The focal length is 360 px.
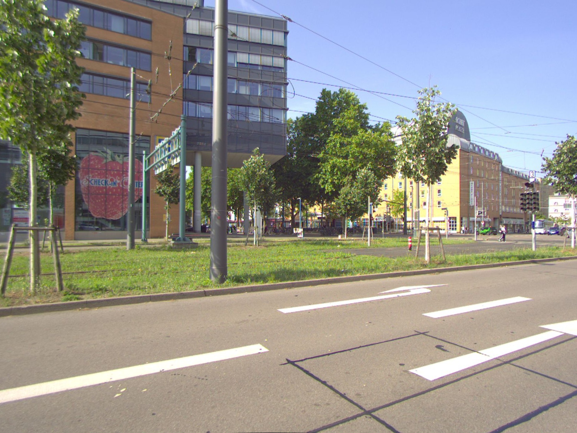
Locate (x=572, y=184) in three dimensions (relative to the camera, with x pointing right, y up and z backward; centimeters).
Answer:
(1448, 158, -1861)

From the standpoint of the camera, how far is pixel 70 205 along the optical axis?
32.9 m

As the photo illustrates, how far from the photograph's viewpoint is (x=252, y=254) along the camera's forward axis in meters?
16.5

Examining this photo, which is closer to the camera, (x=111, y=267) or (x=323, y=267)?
(x=323, y=267)

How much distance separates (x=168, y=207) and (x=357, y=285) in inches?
1306

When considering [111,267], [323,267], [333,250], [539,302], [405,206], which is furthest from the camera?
[405,206]

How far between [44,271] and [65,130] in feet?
18.3

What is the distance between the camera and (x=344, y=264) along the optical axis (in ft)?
36.6

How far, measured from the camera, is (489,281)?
879 cm

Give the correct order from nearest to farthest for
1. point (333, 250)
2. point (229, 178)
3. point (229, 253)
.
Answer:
point (229, 253)
point (333, 250)
point (229, 178)

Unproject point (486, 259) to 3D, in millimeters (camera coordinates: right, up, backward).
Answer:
(6718, -1409, -12301)

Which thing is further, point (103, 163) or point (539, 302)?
point (103, 163)

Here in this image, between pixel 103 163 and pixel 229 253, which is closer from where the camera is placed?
pixel 229 253

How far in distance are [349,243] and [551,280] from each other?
15.7 metres

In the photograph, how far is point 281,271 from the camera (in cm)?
906

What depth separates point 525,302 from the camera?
6.72m

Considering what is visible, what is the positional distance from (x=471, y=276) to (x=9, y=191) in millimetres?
29261

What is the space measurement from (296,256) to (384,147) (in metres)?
37.7

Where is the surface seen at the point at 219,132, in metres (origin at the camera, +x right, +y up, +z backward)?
(-1.57, 1.82, -7.98)

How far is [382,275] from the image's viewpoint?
9.35m

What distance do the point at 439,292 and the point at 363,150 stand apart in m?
40.3

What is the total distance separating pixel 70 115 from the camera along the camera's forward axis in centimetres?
675

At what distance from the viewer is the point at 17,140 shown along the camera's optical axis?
620cm
